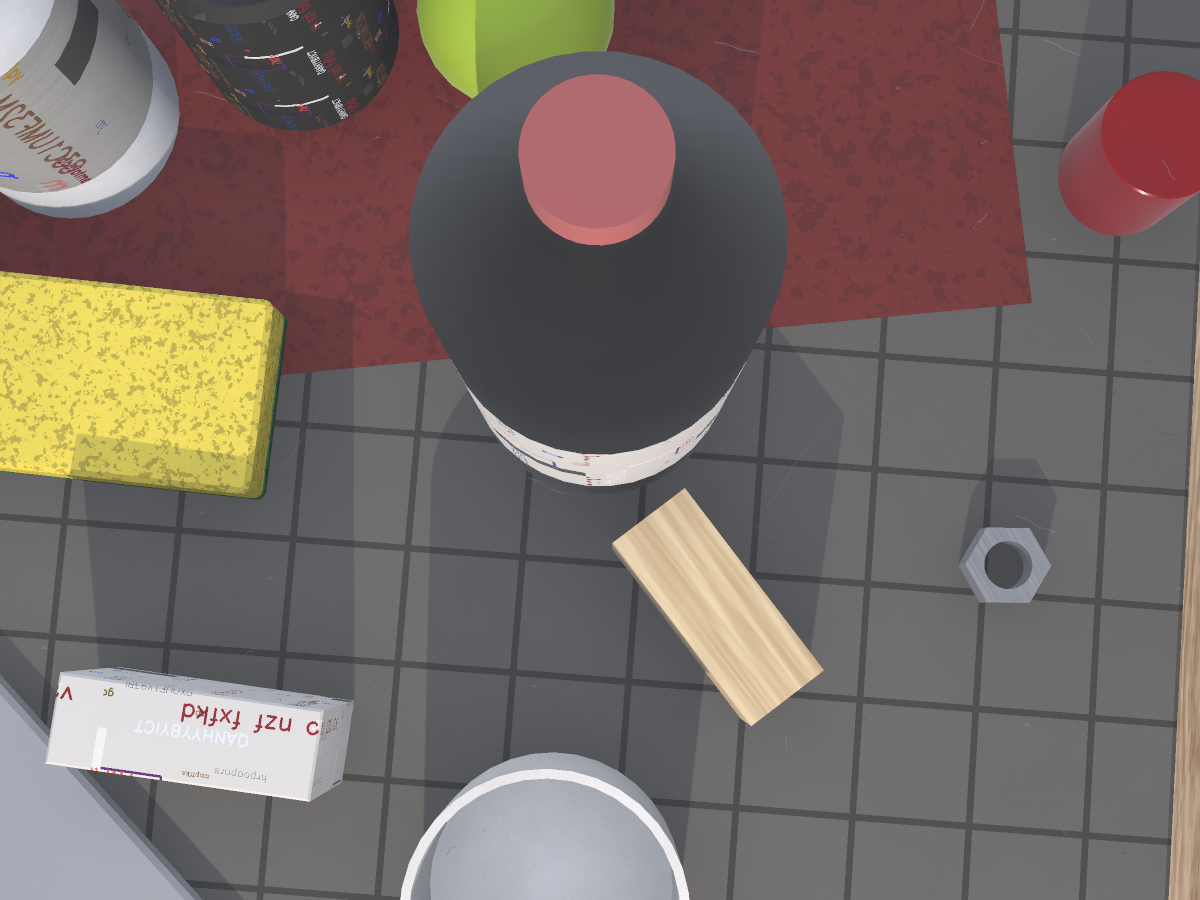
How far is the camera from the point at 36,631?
2.166 ft

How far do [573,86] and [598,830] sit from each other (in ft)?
1.16

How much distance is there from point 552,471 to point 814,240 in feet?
0.47

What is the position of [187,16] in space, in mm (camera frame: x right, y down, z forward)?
(-121, -127, 553)

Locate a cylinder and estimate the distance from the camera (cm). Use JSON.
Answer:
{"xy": [1135, 155], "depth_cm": 61.4}

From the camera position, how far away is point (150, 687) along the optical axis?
58.6cm

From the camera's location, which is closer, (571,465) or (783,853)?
(571,465)

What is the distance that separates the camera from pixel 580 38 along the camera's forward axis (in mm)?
627

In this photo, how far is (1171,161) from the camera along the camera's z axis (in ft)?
2.01

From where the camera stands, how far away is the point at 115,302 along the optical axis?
2.093ft

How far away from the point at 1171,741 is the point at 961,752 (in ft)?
0.24

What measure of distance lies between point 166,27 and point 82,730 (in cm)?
25.8

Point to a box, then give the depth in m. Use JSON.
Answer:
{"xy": [200, 732], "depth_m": 0.585}

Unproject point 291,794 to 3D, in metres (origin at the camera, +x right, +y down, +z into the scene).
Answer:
(-0.096, 0.107, 0.583)

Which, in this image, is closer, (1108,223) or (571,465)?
(571,465)

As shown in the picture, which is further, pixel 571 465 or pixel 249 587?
pixel 249 587

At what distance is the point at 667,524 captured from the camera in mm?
616

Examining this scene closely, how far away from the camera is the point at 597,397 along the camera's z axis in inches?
16.68

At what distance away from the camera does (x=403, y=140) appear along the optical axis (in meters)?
0.68
